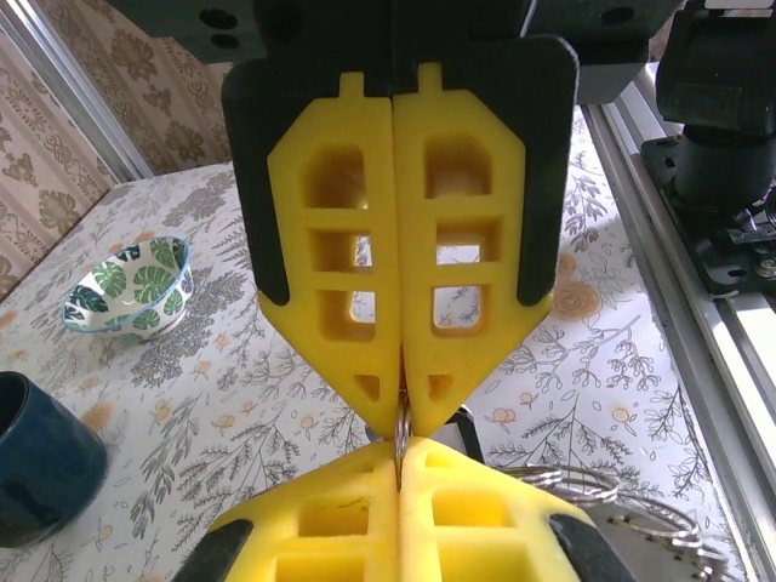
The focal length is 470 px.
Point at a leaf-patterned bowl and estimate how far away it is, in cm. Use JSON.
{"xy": [133, 296], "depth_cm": 47.3}
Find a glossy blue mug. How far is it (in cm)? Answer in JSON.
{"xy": [52, 457], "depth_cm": 30.2}
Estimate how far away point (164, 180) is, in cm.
72.0
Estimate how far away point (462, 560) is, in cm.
5.9
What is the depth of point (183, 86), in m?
0.689
